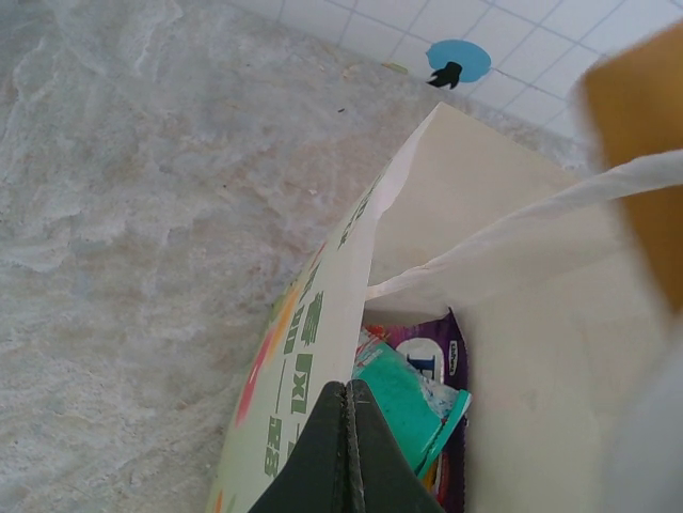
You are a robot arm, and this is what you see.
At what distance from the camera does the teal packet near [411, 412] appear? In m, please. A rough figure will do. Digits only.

0.25

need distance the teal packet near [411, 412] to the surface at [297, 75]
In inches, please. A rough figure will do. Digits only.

15

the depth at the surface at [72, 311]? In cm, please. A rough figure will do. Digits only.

31

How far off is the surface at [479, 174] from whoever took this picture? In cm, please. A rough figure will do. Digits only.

16

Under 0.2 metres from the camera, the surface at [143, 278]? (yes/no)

no

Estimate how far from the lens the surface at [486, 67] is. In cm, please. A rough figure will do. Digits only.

55

